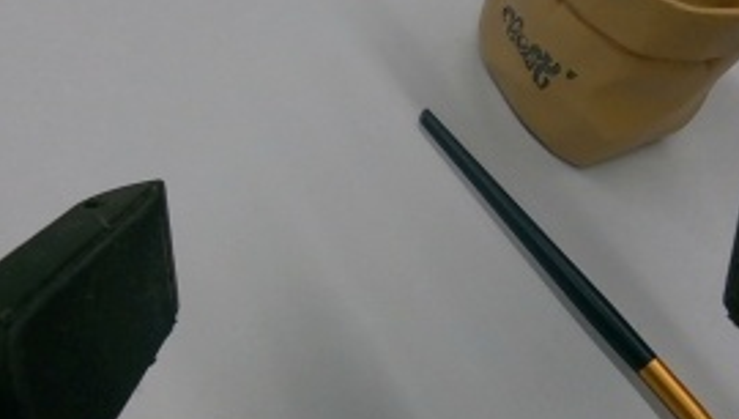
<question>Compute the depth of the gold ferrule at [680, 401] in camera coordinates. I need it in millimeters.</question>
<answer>Roughly 164 mm from the viewpoint.</answer>
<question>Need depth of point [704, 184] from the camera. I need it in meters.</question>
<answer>0.208 m from the camera.</answer>
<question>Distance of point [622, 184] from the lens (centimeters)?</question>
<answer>20.6 cm or so.</answer>
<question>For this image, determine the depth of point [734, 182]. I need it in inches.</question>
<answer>Point [734, 182] sits about 8.3 in away.</answer>
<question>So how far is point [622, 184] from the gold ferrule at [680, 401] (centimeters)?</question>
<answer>7.4 cm or so.</answer>
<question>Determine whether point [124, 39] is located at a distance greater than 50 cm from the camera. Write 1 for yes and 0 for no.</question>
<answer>0</answer>
